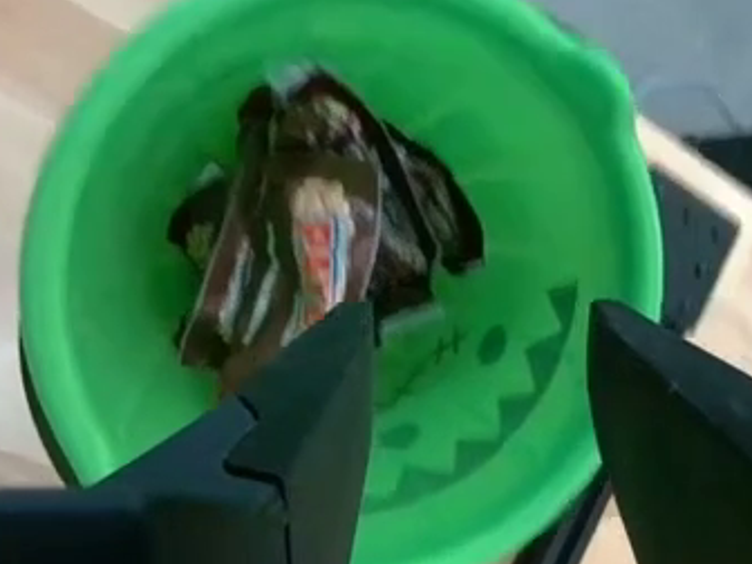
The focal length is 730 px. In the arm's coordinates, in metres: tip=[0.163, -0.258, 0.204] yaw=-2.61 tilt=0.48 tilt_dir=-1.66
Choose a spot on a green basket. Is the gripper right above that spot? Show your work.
Green basket: pixel (459, 63)
Going straight down, the gripper lands at: (345, 285)
Gap right in the picture ≈ 0.029 m
Gap up in the picture ≈ 0.067 m
Picture right, in the arm's axes = (cos(yaw), sin(yaw)) = (cos(-2.61), sin(-2.61)) = (-0.862, -0.507)
Picture up, in the arm's axes = (-sin(yaw), cos(yaw)) = (0.507, -0.862)
Move = gap right * picture right + gap up * picture up = 0.029 * (-0.862, -0.507) + 0.067 * (0.507, -0.862) = (0.009, -0.072) m
Target = tip + move = (0.163, -0.258) + (0.009, -0.072) = (0.172, -0.330) m
Distance to move = sqrt(0.009^2 + (-0.072)^2) = 0.073 m
Lined up (within 0.02 m)? 0.073 >= 0.02, so no
